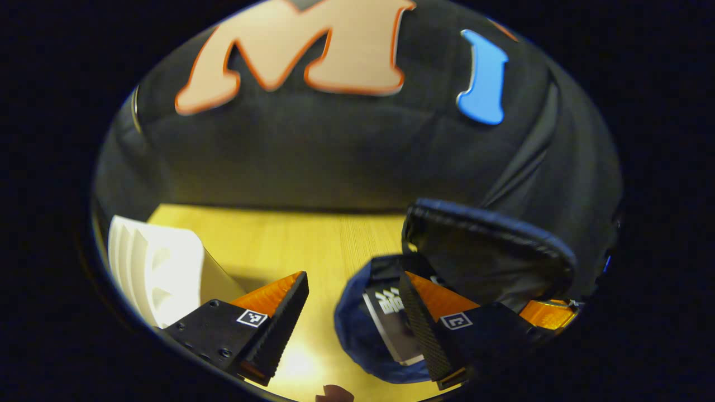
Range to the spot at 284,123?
Approximately 0.227 m
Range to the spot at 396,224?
Approximately 0.462 m
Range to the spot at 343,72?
Approximately 0.173 m
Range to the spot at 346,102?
Approximately 0.214 m
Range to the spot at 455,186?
Approximately 0.387 m
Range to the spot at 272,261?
Approximately 0.331 m
